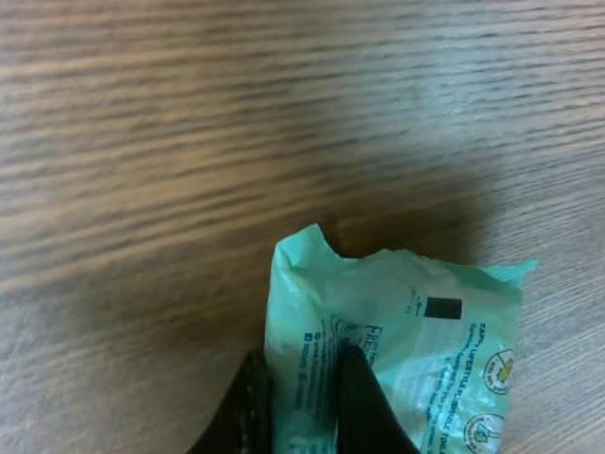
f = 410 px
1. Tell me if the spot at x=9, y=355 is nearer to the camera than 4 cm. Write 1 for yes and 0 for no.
0
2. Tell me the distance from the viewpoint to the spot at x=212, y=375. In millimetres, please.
From where the picture was taken, the spot at x=212, y=375 is about 105 mm away.
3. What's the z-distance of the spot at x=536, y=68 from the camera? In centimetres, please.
From the viewpoint of this photo, the spot at x=536, y=68 is 11.7 cm away.
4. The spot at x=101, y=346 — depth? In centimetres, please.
Looking through the camera, the spot at x=101, y=346 is about 9.2 cm away.
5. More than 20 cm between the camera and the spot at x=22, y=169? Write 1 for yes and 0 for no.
0
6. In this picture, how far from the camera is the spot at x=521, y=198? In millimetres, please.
The range from the camera to the spot at x=521, y=198 is 130 mm.
